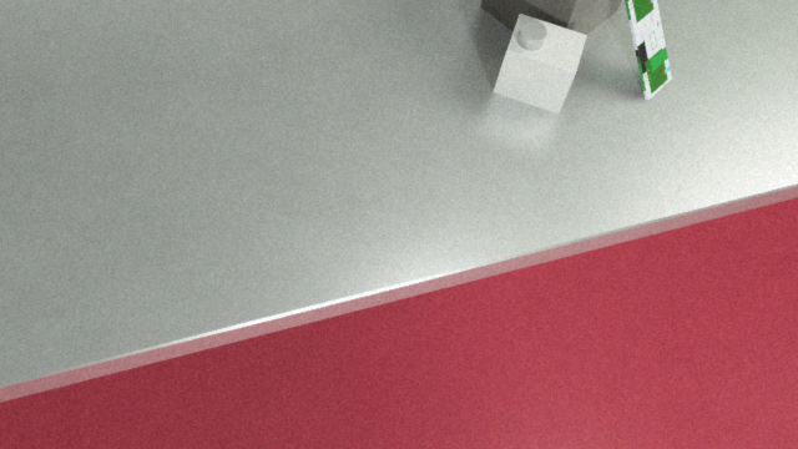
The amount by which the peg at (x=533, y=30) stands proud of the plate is 1.5 cm.
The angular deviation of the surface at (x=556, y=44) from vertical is 90 degrees.
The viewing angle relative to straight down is 34 degrees.
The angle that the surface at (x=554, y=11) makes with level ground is 90 degrees.
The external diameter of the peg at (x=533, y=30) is 2.7 cm.
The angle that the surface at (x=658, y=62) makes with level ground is 56 degrees.
